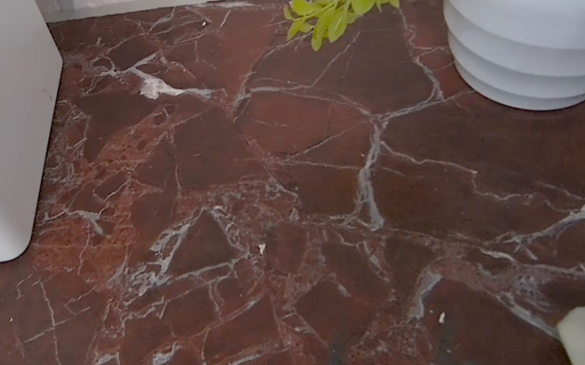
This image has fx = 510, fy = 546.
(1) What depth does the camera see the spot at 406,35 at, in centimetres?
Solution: Estimated at 42.0 centimeters.
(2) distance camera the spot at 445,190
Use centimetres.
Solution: The camera is 34.8 centimeters from the spot at 445,190.
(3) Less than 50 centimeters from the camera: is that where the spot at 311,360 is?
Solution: Yes
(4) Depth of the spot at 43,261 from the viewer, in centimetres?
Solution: Looks like 33.5 centimeters.
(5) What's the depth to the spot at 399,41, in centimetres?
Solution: Depth: 41.7 centimeters.
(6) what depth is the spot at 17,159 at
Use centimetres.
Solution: Approximately 32.7 centimeters.
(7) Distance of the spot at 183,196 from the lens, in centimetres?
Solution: Approximately 35.6 centimeters.
